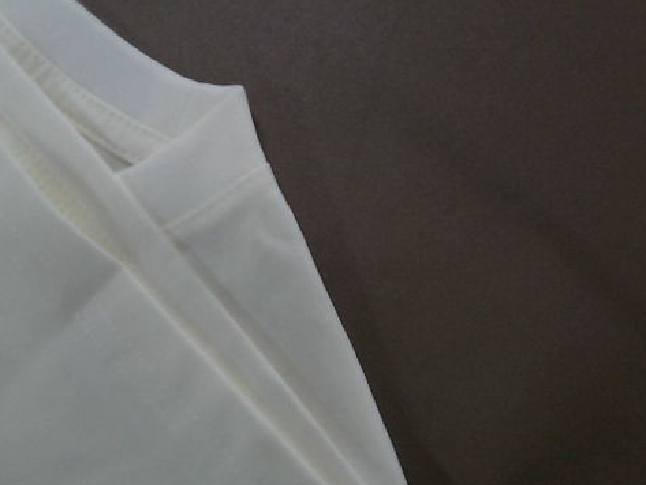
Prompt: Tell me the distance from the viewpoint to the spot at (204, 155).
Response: The spot at (204, 155) sits about 6.8 inches away.

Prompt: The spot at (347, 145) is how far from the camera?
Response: That's 6.7 inches.

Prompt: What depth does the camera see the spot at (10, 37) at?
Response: The camera is 7.1 inches from the spot at (10, 37).

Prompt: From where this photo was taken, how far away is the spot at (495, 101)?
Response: The spot at (495, 101) sits about 6.6 inches away.

